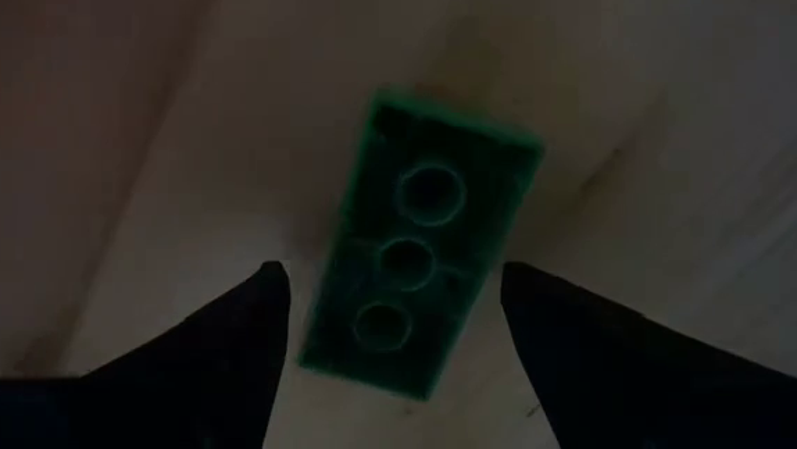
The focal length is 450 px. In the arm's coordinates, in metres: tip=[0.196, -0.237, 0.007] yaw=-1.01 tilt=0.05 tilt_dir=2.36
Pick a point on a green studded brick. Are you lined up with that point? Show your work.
Green studded brick: at (420, 262)
Spot straight below the gripper: (400, 265)
Error right in the image ~ 0.005 m
Error up in the image ~ 0.002 m
Image right, in the arm's axes = (cos(yaw), sin(yaw)) = (cos(-1.01), sin(-1.01)) = (0.532, -0.847)
Image up, in the arm's axes = (-sin(yaw), cos(yaw)) = (0.847, 0.532)
Move = error right * image right + error up * image up = 0.005 * (0.532, -0.847) + 0.002 * (0.847, 0.532) = (0.004, -0.003) m
Target = tip + move = (0.196, -0.237) + (0.004, -0.003) = (0.200, -0.240) m
Distance to move = sqrt(0.004**2 + (-0.003)**2) = 0.005 m
Lined up (within 0.02 m)? 0.005 < 0.02, so yes
